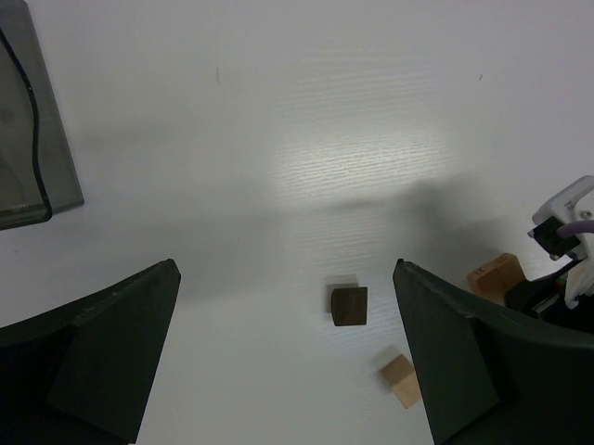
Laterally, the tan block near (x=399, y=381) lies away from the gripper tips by four inches right.
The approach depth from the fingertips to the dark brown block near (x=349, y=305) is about three inches.
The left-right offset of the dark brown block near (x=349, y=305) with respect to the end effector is two inches right.
